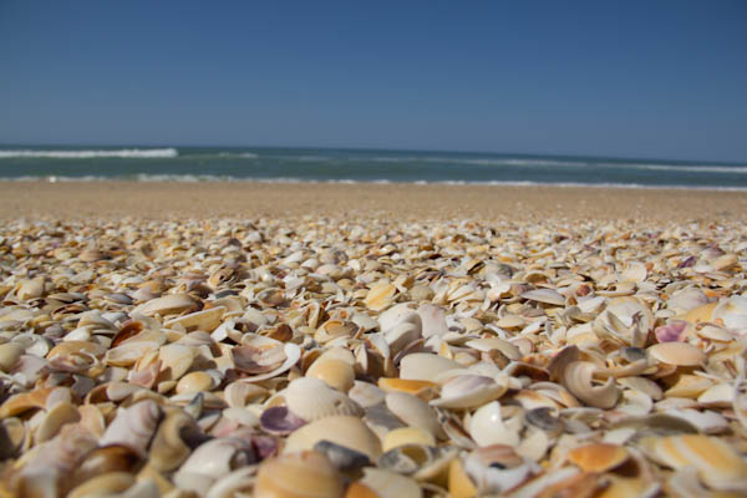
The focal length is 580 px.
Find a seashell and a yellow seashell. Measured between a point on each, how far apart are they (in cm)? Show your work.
Seashell: at (335, 435), depth ~ 22.8 cm
Yellow seashell: at (407, 437), depth ~ 23.1 cm
Difference across the image ~ 2.9 cm
Depth difference = 23.1 - 22.8 = 0.3 cm
Straight-line distance = sqrt(difference across the image**2 + depth difference**2) = sqrt(2.9**2 + 0.3**2) = 2.9 cm
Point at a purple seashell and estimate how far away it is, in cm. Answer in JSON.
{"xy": [280, 421], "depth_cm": 24.6}
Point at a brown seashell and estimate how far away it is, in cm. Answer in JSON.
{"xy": [598, 457], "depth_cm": 20.5}
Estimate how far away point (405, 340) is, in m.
0.310
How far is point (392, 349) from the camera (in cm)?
30.4
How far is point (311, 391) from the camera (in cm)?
25.5
